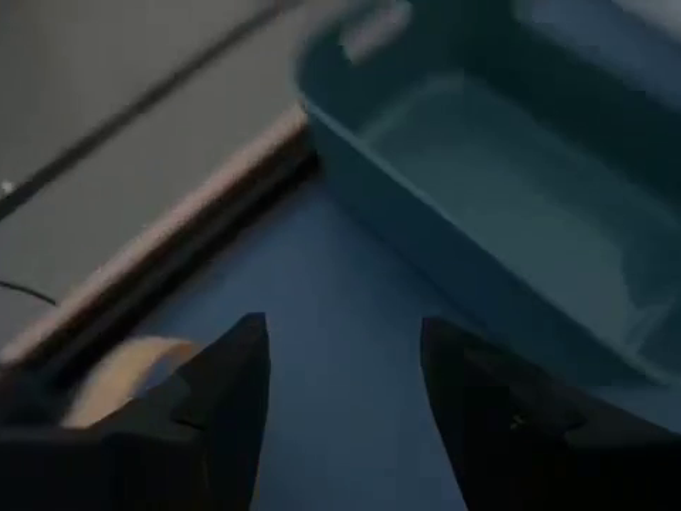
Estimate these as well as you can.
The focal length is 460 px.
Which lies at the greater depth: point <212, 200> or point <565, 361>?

Point <212, 200>

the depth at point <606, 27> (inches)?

12.4 inches

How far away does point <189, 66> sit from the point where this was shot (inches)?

59.8 inches

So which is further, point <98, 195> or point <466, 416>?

Point <98, 195>

